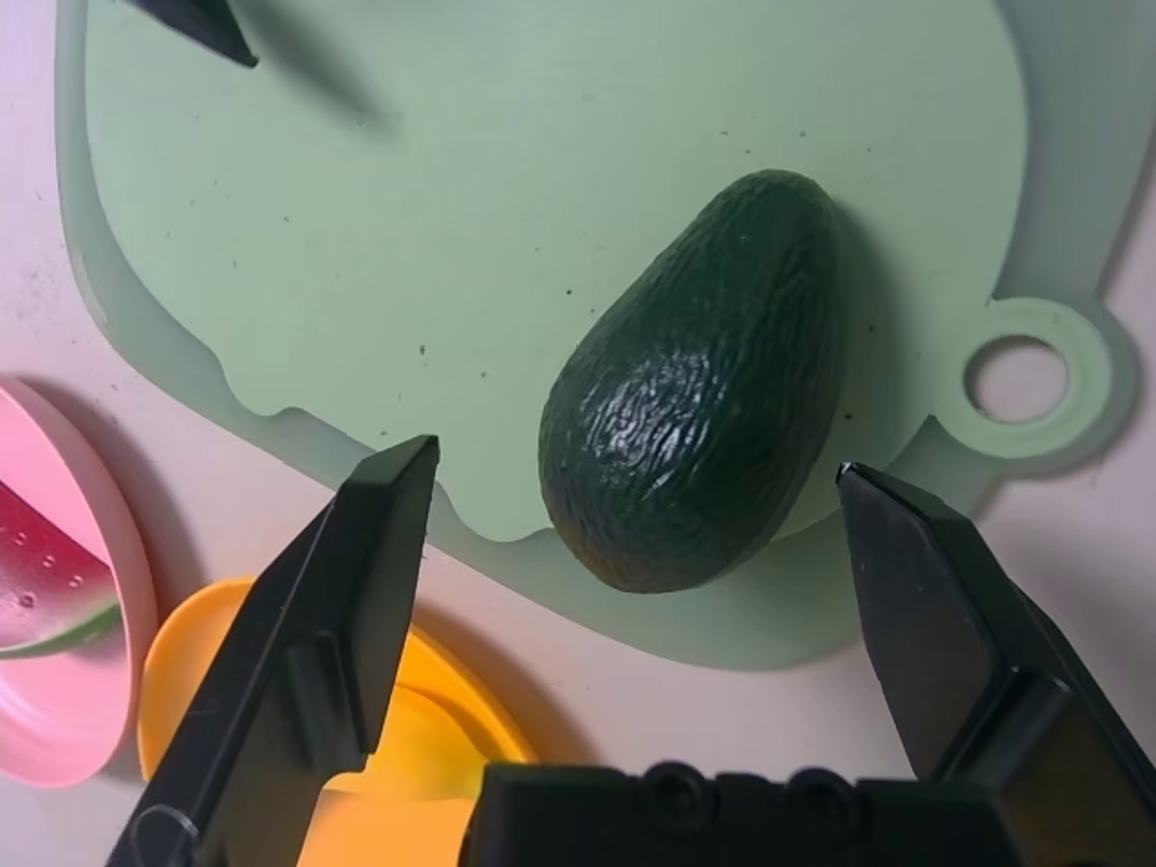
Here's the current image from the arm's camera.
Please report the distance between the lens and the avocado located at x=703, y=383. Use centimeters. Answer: Close to 12.4 cm.
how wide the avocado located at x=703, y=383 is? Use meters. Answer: Best guess: 0.051 m.
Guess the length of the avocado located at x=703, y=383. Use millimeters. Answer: I'd say 77 mm.
